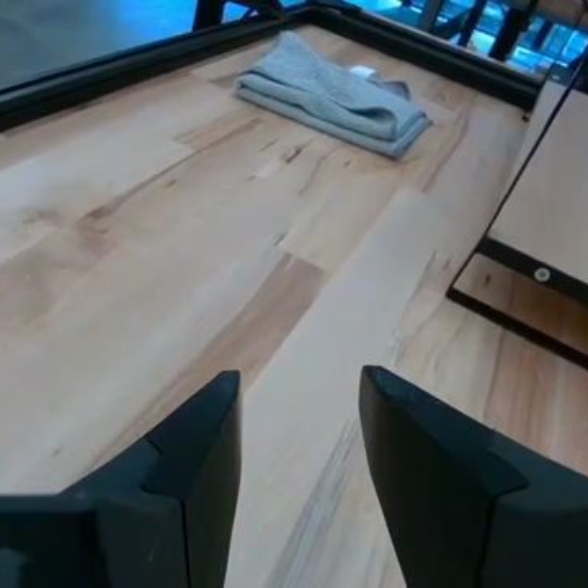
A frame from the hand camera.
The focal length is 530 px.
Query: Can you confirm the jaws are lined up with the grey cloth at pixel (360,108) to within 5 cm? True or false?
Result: false
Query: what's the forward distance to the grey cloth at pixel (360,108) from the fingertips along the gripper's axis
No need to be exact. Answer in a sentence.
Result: Moving straight along its axis, the tool tip reaches the level of the grey cloth at pixel (360,108) after 39 cm.
